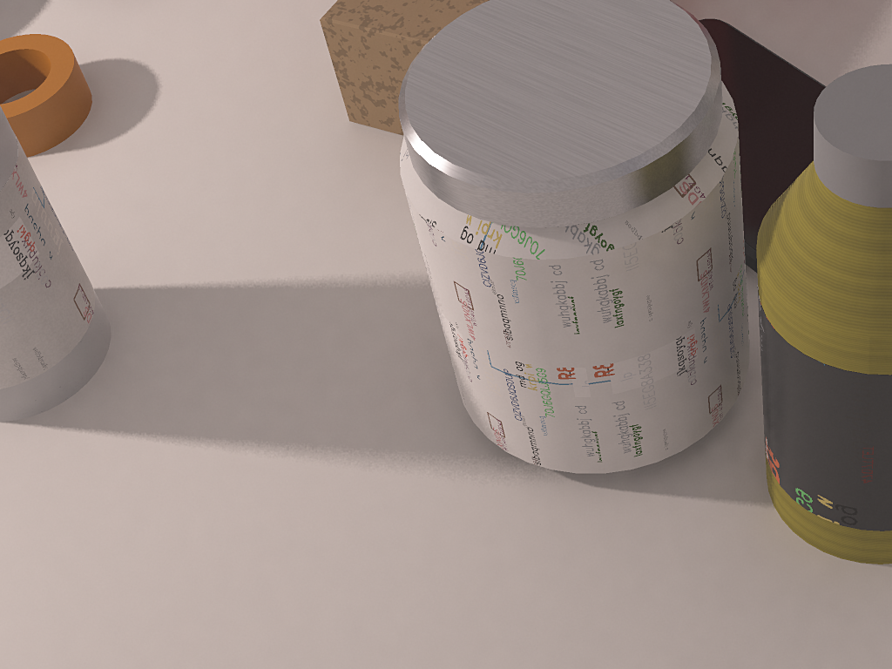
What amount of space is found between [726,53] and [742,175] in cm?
6.1

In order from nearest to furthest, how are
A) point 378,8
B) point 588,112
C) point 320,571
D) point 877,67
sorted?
point 877,67 → point 588,112 → point 320,571 → point 378,8

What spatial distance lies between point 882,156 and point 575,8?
0.345ft

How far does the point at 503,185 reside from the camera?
1.138ft

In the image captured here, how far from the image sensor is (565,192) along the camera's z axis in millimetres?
344

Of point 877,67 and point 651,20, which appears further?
point 651,20

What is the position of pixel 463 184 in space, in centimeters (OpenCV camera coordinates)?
(0.4, -3.4, 35.2)

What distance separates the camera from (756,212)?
18.41 inches

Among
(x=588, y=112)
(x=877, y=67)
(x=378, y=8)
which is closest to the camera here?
(x=877, y=67)

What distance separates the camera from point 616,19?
0.378m

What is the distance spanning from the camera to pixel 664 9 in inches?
14.85

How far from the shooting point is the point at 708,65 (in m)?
0.360

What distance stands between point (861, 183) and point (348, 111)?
0.261 m

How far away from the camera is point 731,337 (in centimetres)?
40.4

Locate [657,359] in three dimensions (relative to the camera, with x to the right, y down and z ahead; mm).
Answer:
(53, 6, 386)

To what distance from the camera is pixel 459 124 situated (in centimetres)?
36.2

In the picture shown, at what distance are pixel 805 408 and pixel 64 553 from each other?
0.214 m

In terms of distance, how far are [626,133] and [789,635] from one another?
0.132 metres

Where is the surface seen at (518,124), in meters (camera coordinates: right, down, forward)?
(0.017, -0.049, 0.358)

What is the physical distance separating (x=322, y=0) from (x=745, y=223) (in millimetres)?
213

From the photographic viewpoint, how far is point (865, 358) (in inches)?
13.07

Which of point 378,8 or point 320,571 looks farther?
point 378,8
